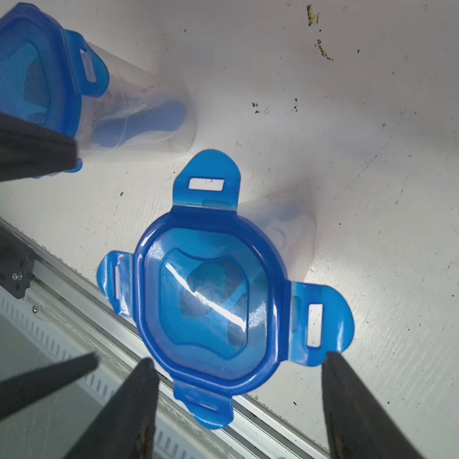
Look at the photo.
sideways move to the lid at pixel [203, 287] = 1 cm left.
fingertip approach distance the lid at pixel [203, 287] = 5 cm.
